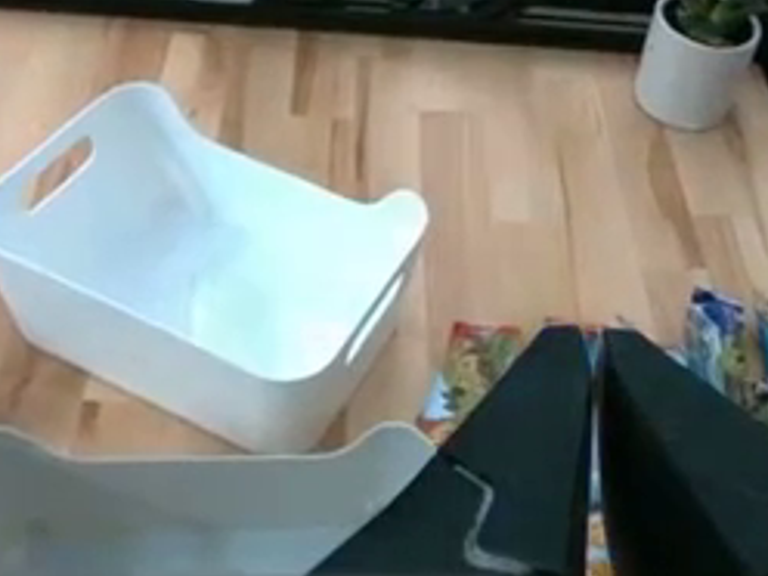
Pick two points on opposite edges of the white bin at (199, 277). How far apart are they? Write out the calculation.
Real size ~ 13.2 cm
Edges: (124, 390), (237, 152)
Apparent size = sqrt((237 - 124)**2 + (390 - 152)**2) = 263 px
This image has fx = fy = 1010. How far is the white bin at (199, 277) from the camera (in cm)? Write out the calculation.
Depth = focal length * real size / apparent size = 1010 * 13.2 / 263 = 50.7 cm
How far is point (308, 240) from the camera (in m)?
0.543
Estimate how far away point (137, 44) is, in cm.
69.5
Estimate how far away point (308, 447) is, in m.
0.486
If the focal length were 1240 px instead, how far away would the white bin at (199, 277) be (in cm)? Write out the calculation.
Depth = focal length * real size / apparent size = 1240 * 13.2 / 263 = 62.2 cm
